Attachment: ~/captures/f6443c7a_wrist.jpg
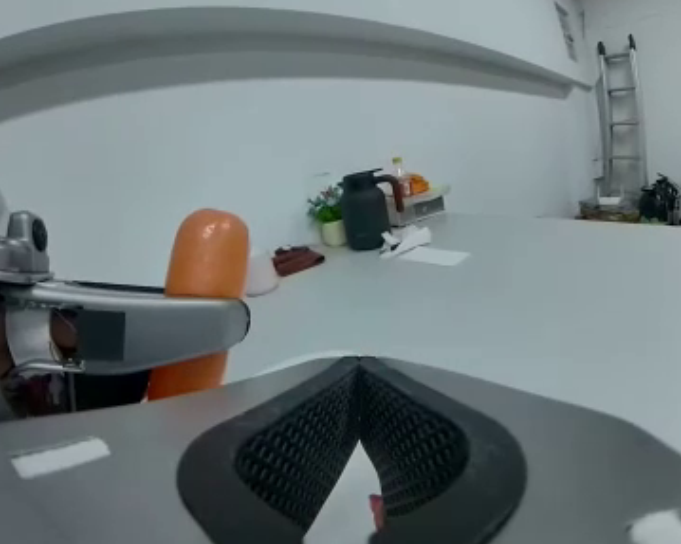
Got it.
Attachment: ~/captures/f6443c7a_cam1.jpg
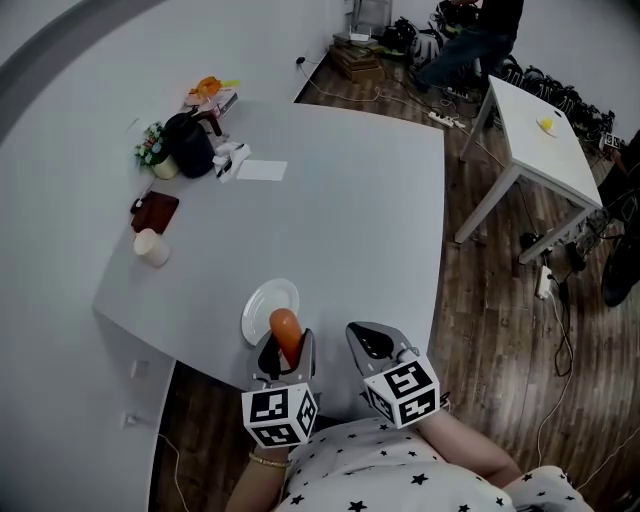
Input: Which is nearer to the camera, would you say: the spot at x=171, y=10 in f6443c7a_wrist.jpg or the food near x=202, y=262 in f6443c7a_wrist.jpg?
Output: That's the food near x=202, y=262 in f6443c7a_wrist.jpg.
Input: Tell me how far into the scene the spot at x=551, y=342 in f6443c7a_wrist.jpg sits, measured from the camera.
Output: Its depth is about 306 millimeters.
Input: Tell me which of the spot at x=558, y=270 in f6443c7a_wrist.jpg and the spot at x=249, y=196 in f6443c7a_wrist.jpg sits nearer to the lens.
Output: The spot at x=558, y=270 in f6443c7a_wrist.jpg sits closer.
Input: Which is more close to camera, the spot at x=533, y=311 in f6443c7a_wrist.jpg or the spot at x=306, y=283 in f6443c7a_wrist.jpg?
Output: The closer one is the spot at x=533, y=311 in f6443c7a_wrist.jpg.
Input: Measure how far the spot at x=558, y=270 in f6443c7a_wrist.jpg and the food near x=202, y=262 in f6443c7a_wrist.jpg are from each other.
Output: Roughly 550 millimeters in a straight line.
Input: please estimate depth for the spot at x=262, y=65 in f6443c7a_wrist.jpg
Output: I'd estimate 742 millimeters.
